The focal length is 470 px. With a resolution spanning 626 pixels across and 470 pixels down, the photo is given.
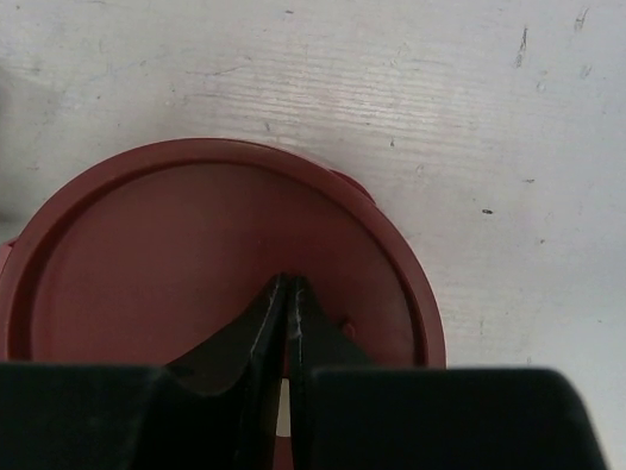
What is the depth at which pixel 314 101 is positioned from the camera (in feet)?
0.648

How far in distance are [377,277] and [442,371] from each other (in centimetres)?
11.3

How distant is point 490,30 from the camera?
0.190m

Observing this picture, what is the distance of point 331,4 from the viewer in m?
0.190

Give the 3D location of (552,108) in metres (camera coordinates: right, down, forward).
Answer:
(0.100, -0.053, 0.195)

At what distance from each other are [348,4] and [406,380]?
7.43 inches

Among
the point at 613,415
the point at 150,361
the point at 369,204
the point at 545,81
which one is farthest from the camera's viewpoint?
the point at 613,415

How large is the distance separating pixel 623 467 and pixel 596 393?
0.042 meters

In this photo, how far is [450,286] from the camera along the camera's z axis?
0.690 feet

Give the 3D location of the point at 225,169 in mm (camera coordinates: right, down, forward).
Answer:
(-26, -20, 141)

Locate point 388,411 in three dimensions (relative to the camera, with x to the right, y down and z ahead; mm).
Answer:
(5, 12, 32)

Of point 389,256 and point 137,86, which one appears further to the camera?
point 137,86

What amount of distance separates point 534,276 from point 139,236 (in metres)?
0.167

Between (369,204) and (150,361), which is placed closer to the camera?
(369,204)

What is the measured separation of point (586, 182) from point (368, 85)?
0.336ft

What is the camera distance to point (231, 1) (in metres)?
0.191

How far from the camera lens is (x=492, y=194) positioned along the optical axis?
0.663ft

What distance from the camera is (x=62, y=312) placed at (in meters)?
0.153

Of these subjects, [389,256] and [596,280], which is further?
[596,280]

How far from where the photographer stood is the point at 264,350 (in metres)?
0.087

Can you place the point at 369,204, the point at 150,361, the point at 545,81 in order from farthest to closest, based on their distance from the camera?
the point at 545,81
the point at 150,361
the point at 369,204

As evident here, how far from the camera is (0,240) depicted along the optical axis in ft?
0.703

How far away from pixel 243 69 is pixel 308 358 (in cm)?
14.9
